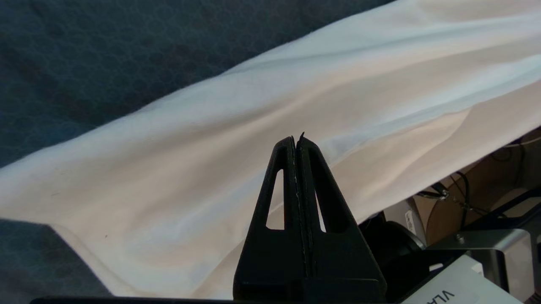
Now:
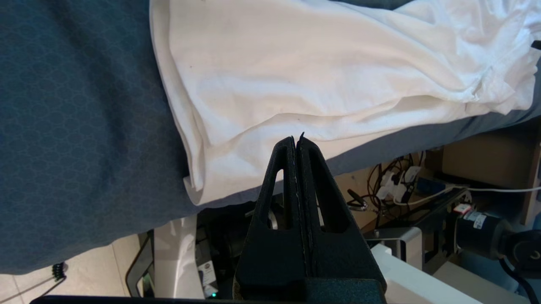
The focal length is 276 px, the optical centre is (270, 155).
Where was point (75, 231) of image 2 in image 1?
out of view
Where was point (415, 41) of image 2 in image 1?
[482, 20]
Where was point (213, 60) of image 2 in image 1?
[137, 213]
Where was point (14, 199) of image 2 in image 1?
out of view
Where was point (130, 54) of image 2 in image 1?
[37, 244]
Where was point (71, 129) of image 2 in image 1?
out of view
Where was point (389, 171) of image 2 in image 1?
hidden
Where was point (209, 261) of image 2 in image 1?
hidden
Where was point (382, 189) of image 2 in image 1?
hidden
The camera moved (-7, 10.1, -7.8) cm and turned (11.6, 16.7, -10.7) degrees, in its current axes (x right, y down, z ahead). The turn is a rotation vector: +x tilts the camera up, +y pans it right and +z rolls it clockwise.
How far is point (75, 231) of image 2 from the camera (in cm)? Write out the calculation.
Same point in image 1: out of view, so can't triangulate
Depth ≈ 18.8 cm
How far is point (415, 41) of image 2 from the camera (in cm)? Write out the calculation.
Same point in image 1: (482, 20)
Lens distortion: small
Without the rotation = (482, 20) rotated by (-11.6, -16.7, 10.7) degrees = (379, 124)
Shift in y = 124 - 41 = 83 px
Pixels from centre = 124 - 155 = -31 px
Depth = (focal length × move down - pixels from centre × move ahead) / shift = (276 × 10.1 - (-31) × (-7.8)) / 83 = (2787.6 - 241.8) / 83 = 2545.8 / 83 = 30.7 cm
